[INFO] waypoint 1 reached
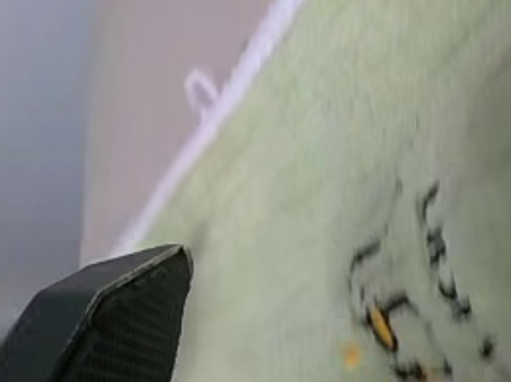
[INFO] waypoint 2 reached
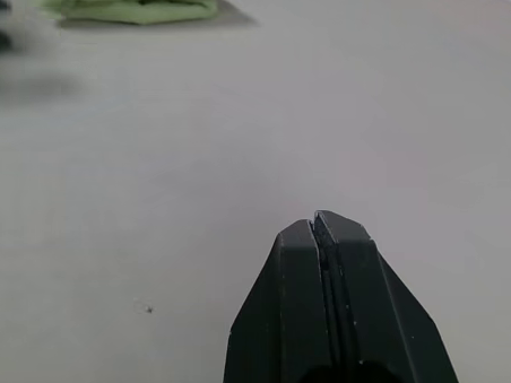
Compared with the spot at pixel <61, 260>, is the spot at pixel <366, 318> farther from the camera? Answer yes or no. No
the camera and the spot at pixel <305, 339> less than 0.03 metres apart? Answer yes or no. No
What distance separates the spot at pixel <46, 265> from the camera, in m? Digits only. 0.179
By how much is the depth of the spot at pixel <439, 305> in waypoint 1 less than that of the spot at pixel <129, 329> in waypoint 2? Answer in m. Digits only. 0.050
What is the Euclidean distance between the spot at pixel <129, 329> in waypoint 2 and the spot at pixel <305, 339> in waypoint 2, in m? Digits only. 0.115
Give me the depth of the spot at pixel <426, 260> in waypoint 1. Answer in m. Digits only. 0.109
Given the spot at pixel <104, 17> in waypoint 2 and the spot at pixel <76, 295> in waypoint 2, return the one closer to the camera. spot at pixel <76, 295> in waypoint 2
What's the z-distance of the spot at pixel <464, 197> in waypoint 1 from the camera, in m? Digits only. 0.096
